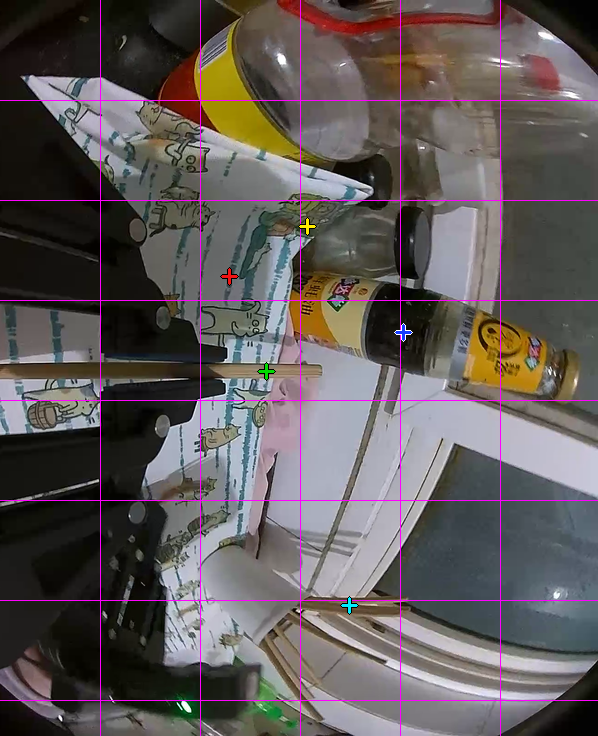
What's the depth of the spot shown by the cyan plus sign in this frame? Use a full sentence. The depth at the spot shown by the cyan plus sign is 19.8cm.
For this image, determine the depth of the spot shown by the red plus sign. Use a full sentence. The spot shown by the red plus sign is at a depth of 18.4cm.
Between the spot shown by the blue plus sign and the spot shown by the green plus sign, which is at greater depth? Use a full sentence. Out of the spot shown by the blue plus sign and the spot shown by the green plus sign, the one further from the camera is the spot shown by the blue plus sign.
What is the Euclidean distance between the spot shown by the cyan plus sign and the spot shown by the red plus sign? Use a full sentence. The spot shown by the red plus sign lies at a distance from the spot shown by the cyan plus sign of about 31.1cm.
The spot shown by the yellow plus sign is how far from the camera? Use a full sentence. From the viewpoint of this photo, the spot shown by the yellow plus sign is 16.2cm away.
